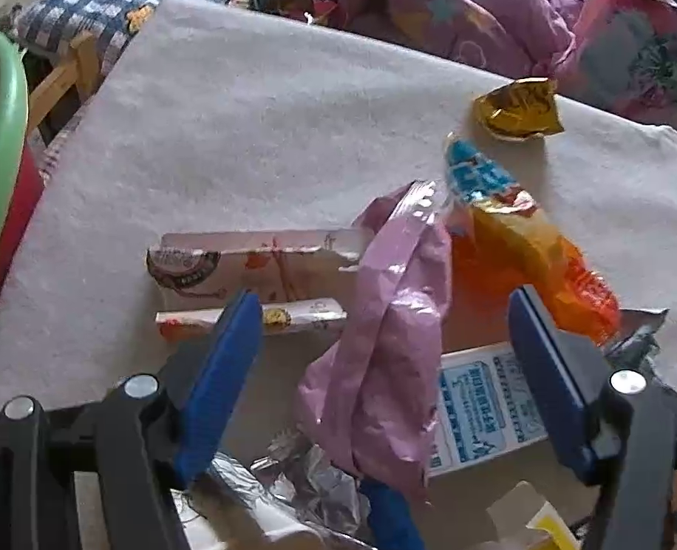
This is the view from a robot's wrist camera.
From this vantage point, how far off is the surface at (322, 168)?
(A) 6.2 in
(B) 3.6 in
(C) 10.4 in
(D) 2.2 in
(C) 10.4 in

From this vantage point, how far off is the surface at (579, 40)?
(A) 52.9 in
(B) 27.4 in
(B) 27.4 in

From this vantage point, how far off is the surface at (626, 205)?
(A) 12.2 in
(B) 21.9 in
(A) 12.2 in

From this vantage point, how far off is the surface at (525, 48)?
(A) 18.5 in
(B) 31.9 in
(B) 31.9 in

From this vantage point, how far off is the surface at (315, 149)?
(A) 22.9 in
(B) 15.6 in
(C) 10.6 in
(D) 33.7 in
(C) 10.6 in

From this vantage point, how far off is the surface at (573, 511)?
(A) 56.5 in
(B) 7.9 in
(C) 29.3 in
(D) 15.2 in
(B) 7.9 in

